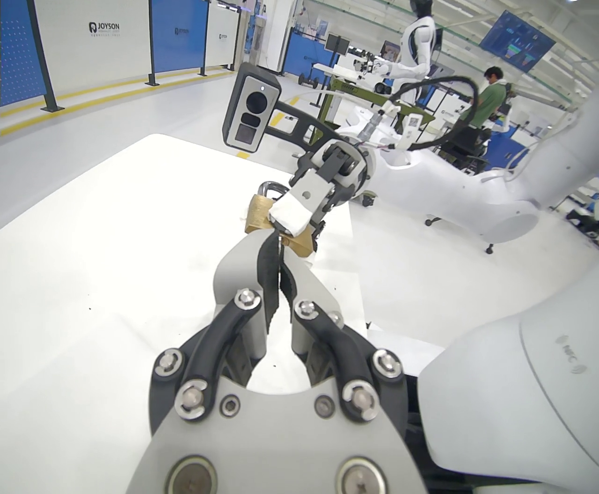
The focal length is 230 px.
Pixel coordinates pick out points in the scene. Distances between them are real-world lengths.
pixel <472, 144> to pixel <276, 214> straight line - 407.4 cm
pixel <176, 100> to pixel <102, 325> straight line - 316.1 cm
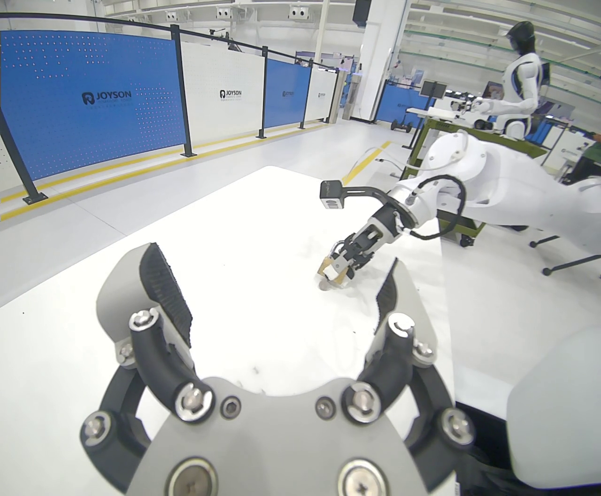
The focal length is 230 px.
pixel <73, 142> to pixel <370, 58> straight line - 538.6 cm
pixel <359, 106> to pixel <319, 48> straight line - 153.5 cm
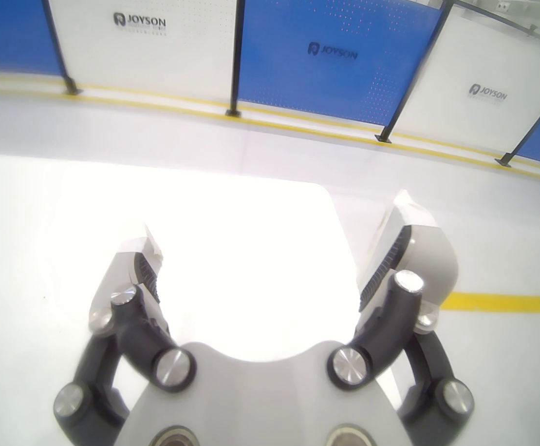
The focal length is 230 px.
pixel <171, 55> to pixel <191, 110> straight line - 42.8 cm
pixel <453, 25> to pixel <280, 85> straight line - 136.6 cm
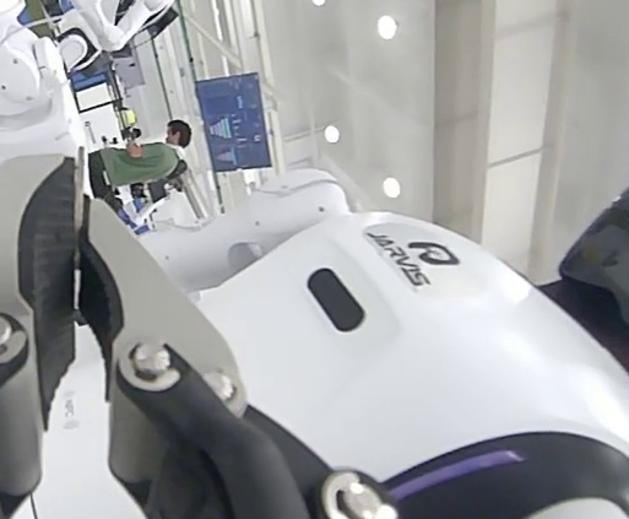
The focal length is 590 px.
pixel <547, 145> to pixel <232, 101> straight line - 230.8 cm
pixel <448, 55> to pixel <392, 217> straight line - 469.3 cm
